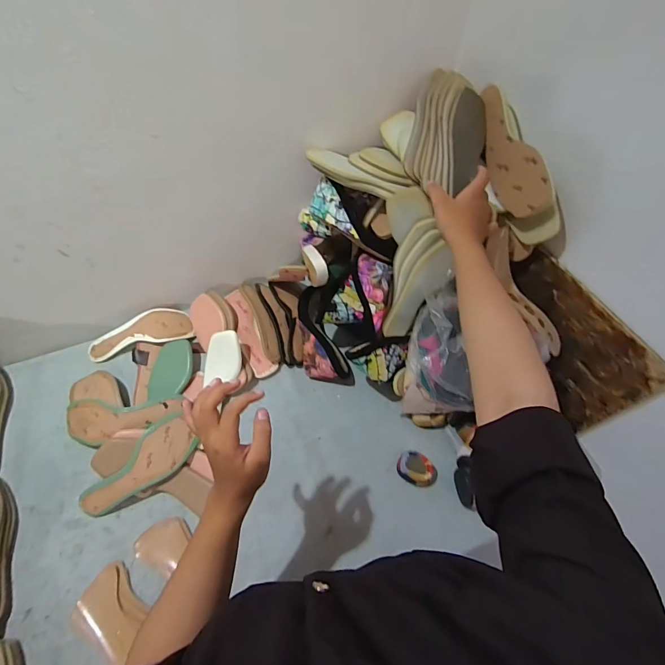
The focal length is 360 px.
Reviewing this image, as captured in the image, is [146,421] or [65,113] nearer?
[65,113]

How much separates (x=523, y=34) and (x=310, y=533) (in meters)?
0.842

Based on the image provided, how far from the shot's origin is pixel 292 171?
0.719 metres

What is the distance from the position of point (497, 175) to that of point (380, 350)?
0.348 m

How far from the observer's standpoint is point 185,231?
0.692 meters

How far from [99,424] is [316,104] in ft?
2.285

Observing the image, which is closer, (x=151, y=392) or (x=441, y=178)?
(x=441, y=178)

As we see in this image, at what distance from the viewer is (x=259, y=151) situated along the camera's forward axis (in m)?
0.663

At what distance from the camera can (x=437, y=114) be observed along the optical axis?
0.572m

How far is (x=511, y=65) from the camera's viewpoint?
570mm

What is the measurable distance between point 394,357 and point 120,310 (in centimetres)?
60.4

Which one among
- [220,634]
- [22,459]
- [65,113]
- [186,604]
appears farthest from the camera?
[22,459]

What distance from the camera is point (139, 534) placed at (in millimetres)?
610

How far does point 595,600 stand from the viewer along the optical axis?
0.214m

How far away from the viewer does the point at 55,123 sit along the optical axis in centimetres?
51.5

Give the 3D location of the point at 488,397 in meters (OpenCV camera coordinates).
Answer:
(0.159, 0.066, 0.370)

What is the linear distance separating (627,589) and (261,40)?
73.0 cm

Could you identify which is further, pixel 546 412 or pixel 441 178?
pixel 441 178

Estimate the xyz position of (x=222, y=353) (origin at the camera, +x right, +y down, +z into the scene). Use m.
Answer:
(-0.225, 0.043, 0.742)

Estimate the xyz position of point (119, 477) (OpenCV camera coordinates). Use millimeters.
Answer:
(-362, 246, 618)

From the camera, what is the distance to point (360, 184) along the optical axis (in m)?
0.659

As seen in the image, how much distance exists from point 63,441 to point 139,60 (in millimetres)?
663

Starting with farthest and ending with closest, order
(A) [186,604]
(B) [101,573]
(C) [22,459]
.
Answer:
(C) [22,459] → (B) [101,573] → (A) [186,604]
